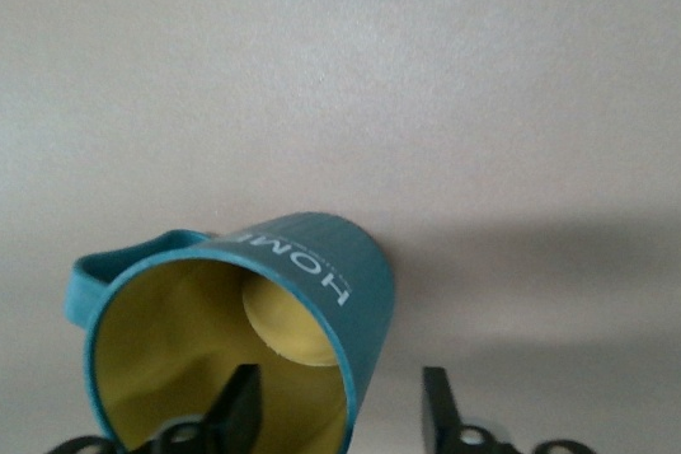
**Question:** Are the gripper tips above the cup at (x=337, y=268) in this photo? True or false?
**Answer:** False

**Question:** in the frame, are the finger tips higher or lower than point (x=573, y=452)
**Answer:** Higher

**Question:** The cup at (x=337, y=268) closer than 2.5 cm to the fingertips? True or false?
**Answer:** False

